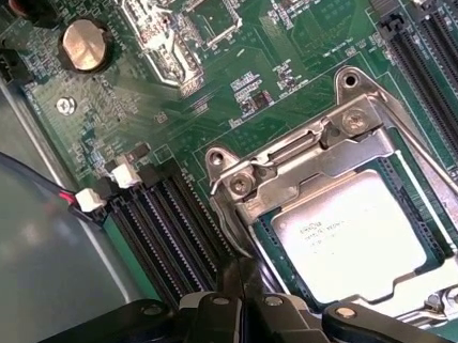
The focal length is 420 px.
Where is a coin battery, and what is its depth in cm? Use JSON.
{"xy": [84, 43], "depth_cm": 16.7}
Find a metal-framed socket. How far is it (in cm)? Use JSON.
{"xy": [291, 164], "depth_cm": 15.0}
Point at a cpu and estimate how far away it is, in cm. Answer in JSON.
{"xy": [350, 237], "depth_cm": 14.6}
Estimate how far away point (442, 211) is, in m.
0.140
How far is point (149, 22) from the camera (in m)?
0.162
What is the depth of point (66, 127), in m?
0.183
